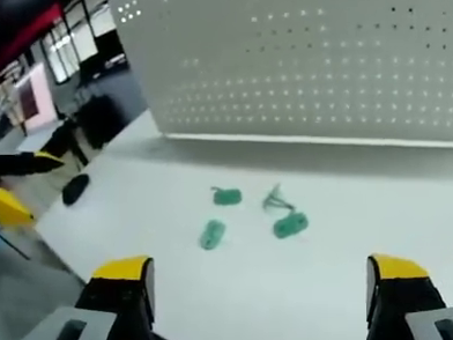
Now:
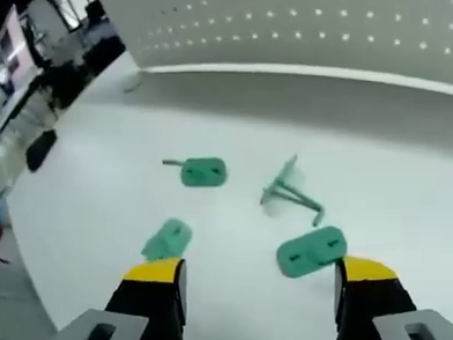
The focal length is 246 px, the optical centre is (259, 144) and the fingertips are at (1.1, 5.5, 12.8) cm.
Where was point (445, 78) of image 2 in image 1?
[377, 135]
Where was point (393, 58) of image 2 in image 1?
[340, 127]
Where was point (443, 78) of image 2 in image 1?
[375, 135]
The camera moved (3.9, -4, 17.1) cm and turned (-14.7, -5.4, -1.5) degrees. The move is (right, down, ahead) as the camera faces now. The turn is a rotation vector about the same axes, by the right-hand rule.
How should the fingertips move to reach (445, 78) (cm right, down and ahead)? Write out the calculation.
In image 1: (377, 135)
Lens distortion: too large to triangulate
Depth by eye ≈ 18.7 cm
Right of the camera ≈ 18.6 cm
Down from the camera ≈ -6.7 cm
From the fingertips = (right, down, depth) - fingertips = (18.6, -6.7, 18.7) - (1.1, 5.5, 12.8) = (17.5, -12.2, 5.9) cm
Would closing now pinch that exact spot? no
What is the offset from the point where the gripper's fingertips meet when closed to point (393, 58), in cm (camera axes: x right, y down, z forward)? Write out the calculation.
In image 1: (340, 127)
Lens distortion: too large to triangulate
Depth by eye ≈ 20.5 cm
Right of the camera ≈ 13.1 cm
Down from the camera ≈ -8.5 cm
From the fingertips = (right, down, depth) - fingertips = (13.1, -8.5, 20.5) - (1.1, 5.5, 12.8) = (12.0, -14.0, 7.7) cm
Would closing now pinch that exact spot? no
